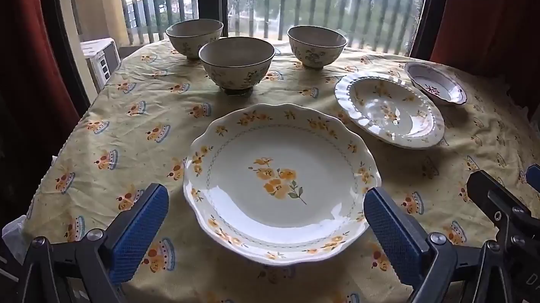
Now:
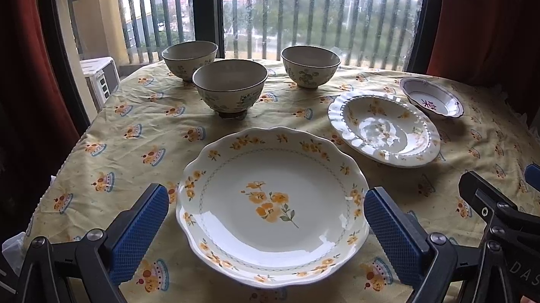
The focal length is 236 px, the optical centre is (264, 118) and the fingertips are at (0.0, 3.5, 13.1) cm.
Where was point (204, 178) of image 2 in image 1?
[211, 153]
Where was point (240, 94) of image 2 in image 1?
[247, 70]
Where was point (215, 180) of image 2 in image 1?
[222, 155]
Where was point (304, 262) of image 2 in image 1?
[314, 239]
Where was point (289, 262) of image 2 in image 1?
[299, 238]
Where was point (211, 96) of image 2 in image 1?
[218, 72]
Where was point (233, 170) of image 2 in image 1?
[241, 146]
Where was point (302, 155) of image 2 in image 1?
[309, 132]
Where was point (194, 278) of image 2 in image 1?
[201, 256]
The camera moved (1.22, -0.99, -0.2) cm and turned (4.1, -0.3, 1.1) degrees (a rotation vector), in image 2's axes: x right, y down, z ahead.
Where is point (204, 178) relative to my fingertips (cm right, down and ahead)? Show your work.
In image 1: (211, 153)
Lens distortion: small
Corrected for the turn = (211, 153) rotated by (-4.1, 0.3, -1.1) degrees = (212, 171)
Disparity in x = 212 − 204 = 8 px, too small to triangulate
Depth ≈ 27.5 cm
Right of the camera ≈ -7.3 cm
Down from the camera ≈ 7.3 cm
Offset = (right, down, depth) − fingertips = (-7.3, 7.3, 27.5) − (0.0, 3.5, 13.1) = (-7.3, 3.8, 14.4) cm
If I closed now, would that point be between the fingertips? no
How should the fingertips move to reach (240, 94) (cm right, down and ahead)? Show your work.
In image 1: (247, 70)
Lens distortion: small
Corrected for the turn = (247, 70) rotated by (-4.1, 0.3, -1.1) degrees = (248, 88)
Disparity in x = 248 − 240 = 8 px, too small to triangulate
Depth ≈ 35.0 cm
Right of the camera = (x − centre x) × depth / focal length = (240 − 264) × 35.0 / 236 = -3.6 cm
Down from the camera = (y − centre y) × depth / focal length = (94 − 118) × 35.0 / 236 = -3.6 cm
Offset = (right, down, depth) − fingertips = (-3.6, -3.6, 35.0) − (0.0, 3.5, 13.1) = (-3.6, -7.1, 21.9) cm
If I closed now, would that point be between the fingertips? no
